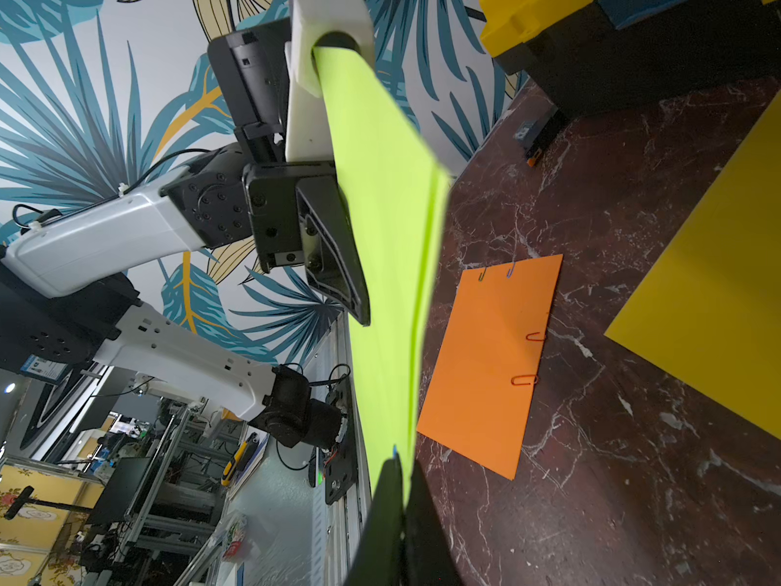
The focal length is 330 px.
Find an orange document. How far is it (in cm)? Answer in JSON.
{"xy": [489, 365], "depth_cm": 35.9}
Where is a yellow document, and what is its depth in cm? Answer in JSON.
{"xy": [775, 314], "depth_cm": 19.7}
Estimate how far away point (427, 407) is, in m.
0.412
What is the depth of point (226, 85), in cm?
22.4
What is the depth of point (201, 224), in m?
0.272
